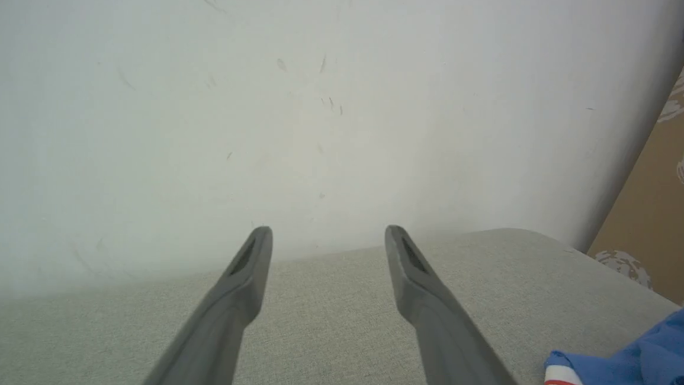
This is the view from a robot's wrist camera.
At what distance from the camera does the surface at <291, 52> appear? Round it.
about 43 centimeters
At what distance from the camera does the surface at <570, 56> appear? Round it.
about 59 centimeters
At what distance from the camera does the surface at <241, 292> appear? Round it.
about 7 centimeters
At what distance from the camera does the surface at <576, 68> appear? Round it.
about 61 centimeters
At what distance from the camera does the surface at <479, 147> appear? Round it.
about 62 centimeters
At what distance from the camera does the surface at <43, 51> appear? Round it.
about 33 centimeters
